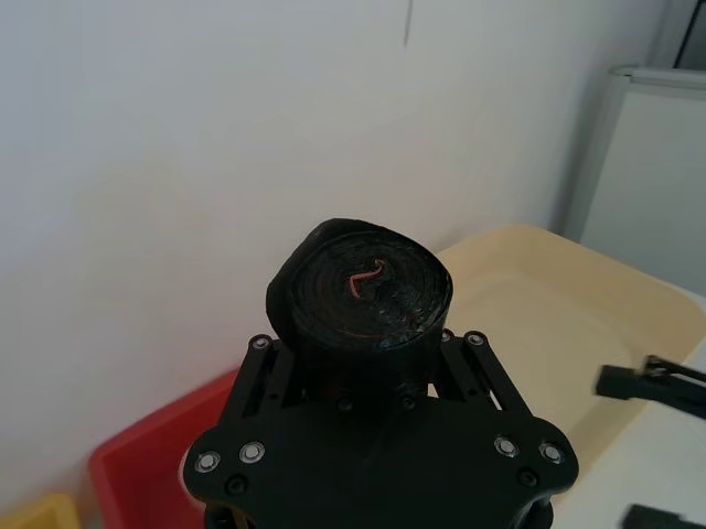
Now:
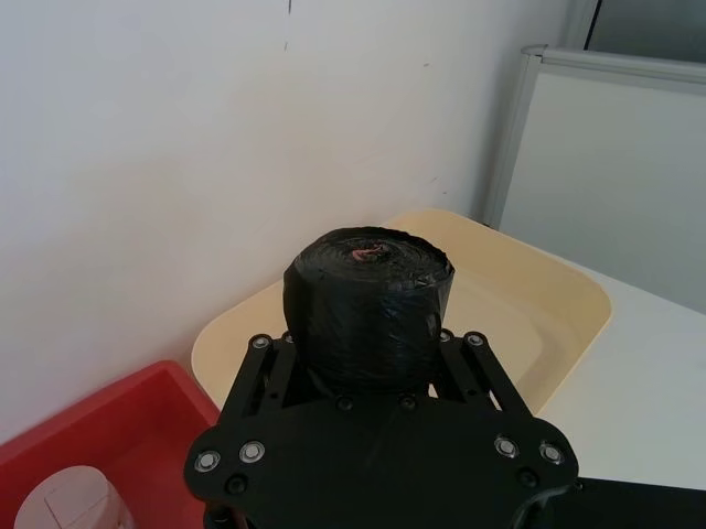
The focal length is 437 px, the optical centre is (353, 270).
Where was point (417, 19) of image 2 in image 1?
[512, 46]
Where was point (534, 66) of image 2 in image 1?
[623, 86]
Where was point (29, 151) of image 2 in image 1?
[200, 171]
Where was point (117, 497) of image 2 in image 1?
hidden
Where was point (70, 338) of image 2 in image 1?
[209, 329]
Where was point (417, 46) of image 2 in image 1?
[510, 72]
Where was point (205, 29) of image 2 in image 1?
[336, 66]
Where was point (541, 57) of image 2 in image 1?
[630, 77]
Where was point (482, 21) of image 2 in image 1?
[571, 44]
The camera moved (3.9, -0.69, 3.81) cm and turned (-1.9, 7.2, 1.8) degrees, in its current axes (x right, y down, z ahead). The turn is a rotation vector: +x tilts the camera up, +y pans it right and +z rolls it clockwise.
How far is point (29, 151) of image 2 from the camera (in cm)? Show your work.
Match in image 1: (200, 171)
Lens distortion: small
Corrected for the turn = (200, 171) rotated by (1.9, -7.2, -1.8) degrees = (130, 156)
Disparity in x = 130 - 29 = 101 px
Pixels from centre = 130 - 353 = -223 px
Depth = (focal length * move right - pixels from centre * move ahead) / disparity = (437 * 3.9 - (-223) * 3.81) / 101 = (1704.3 - (-849.63)) / 101 = 2553.93 / 101 = 25.3 cm
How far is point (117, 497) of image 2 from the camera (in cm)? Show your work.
Match in image 1: hidden, so can't triangulate
Estimated depth ~ 27.5 cm
